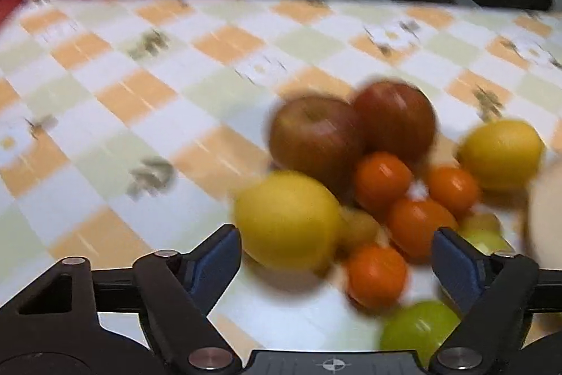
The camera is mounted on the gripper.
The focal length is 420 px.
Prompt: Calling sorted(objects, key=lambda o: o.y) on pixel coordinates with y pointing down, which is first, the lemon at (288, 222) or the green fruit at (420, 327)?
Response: The lemon.

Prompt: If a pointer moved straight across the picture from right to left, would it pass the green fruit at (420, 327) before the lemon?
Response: Yes.

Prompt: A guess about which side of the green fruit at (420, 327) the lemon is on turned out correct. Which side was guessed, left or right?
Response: Left.

